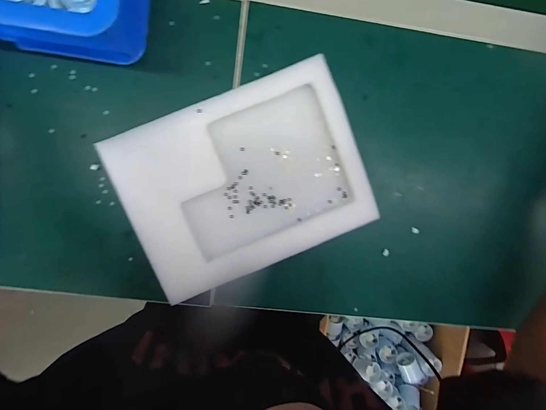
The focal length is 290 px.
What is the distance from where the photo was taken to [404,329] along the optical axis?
2.751 feet

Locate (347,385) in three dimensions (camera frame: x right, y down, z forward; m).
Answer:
(0.074, 0.180, 0.289)

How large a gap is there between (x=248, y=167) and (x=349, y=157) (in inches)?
4.43

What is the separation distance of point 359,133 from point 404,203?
100mm

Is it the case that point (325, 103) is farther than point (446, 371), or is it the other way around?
point (446, 371)

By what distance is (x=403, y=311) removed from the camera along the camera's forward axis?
1.217ft

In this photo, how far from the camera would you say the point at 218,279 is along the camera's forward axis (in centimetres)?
32.3

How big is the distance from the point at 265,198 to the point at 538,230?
1.184ft

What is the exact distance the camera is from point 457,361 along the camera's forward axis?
0.705m

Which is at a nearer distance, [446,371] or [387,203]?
[387,203]

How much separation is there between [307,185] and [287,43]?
16.2 cm

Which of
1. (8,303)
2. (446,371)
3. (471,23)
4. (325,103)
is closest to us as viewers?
(325,103)

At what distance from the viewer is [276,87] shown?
0.305 m

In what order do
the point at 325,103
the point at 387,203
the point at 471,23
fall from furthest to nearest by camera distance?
the point at 471,23 → the point at 387,203 → the point at 325,103

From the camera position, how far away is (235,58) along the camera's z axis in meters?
0.325

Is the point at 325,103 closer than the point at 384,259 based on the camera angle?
Yes

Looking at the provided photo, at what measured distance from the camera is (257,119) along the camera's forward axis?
31.3 centimetres

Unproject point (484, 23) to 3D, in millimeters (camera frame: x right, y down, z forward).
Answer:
(298, -256, 408)

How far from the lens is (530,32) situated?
1.275 feet

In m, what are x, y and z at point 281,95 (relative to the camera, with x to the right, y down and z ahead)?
(0.009, -0.116, 0.308)

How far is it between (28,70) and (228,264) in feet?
0.978

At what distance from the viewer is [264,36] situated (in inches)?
12.75

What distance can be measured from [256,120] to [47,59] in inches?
9.23
